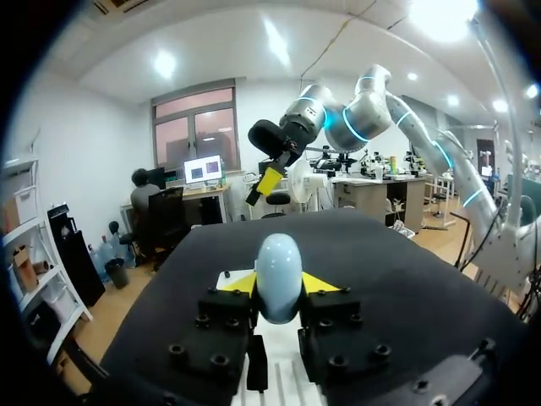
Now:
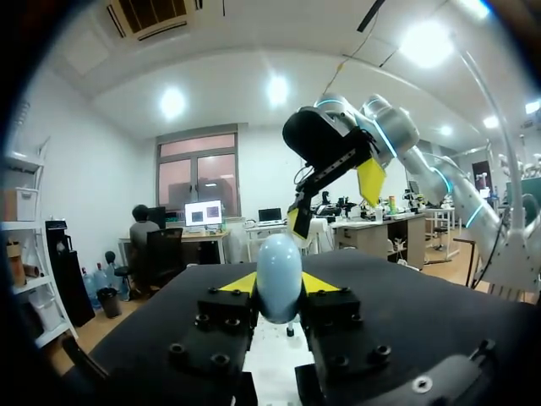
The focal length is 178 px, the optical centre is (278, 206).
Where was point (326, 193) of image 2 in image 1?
[327, 147]
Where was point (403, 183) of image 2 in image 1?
[405, 145]
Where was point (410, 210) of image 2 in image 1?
[410, 172]
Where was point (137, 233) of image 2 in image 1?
[138, 199]
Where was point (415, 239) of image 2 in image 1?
[413, 203]
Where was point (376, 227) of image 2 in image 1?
[376, 186]
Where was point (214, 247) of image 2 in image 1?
[215, 202]
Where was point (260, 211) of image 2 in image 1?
[260, 164]
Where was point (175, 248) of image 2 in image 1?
[177, 207]
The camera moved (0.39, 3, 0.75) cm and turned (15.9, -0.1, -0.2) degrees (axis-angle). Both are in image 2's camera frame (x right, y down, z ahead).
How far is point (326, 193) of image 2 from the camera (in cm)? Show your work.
Same point in image 1: (327, 147)
Lens distortion: small
Without the rotation = (327, 147) rotated by (-15.9, 0.1, 0.2) degrees = (325, 199)
Shift in y = 199 - 193 = 6 px, too small to triangulate
Depth ≈ 208.2 cm
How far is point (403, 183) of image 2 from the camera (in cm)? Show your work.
Same point in image 1: (405, 145)
Lens distortion: too large to triangulate
Depth ≈ 306.0 cm
